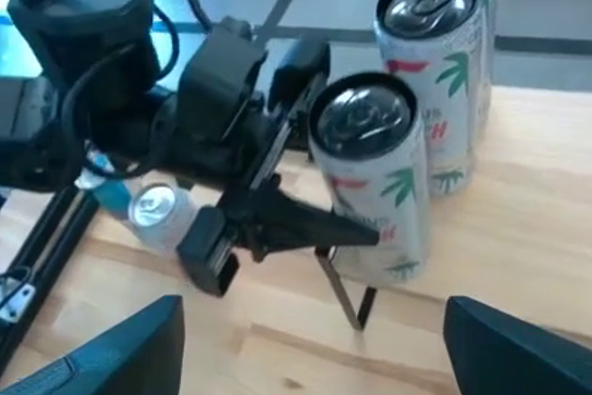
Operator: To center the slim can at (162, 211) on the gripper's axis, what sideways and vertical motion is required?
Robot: The in-plane displacement from the gripper axis to the slim can at (162, 211) amounts to 5 inches left and 4 inches down.
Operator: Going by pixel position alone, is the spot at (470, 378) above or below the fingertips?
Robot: The spot at (470, 378) appears below the fingertips in the photo.
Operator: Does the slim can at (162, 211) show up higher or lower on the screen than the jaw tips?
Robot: The slim can at (162, 211) is higher in the frame.
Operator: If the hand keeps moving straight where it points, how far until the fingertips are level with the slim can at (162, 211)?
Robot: The gripper's remaining advance to be level with the slim can at (162, 211) is 15 inches.
